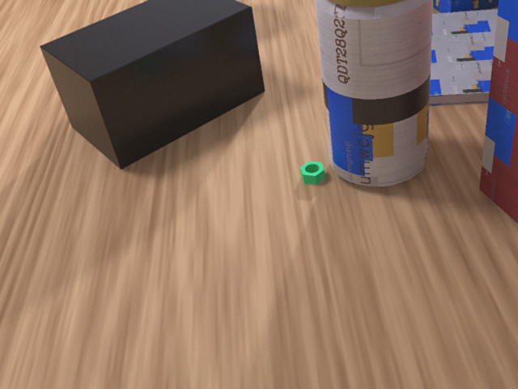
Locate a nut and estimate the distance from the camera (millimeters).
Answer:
(312, 173), 451 millimeters

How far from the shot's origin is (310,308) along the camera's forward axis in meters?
0.368

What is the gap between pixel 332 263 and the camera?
392 mm

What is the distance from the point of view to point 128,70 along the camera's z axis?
1.532 ft

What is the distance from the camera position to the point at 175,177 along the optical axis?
1.590 feet

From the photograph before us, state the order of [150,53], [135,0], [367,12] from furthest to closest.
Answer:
[135,0], [150,53], [367,12]

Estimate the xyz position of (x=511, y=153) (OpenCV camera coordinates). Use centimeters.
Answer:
(15.1, -2.4, 37.6)

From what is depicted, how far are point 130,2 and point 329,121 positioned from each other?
0.444 meters

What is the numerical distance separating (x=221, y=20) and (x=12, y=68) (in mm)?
295

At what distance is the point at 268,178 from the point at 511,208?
17.0 centimetres

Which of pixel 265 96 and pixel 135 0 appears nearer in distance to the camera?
pixel 265 96

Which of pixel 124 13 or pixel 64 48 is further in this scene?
pixel 124 13

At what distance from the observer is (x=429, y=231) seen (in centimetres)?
40.2

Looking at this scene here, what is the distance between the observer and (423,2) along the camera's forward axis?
0.362 meters

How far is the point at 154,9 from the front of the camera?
1.759 ft

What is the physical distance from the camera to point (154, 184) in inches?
18.98

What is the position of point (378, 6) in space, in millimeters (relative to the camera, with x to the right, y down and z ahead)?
(67, -106, 355)

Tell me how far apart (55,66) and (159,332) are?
25.1 cm
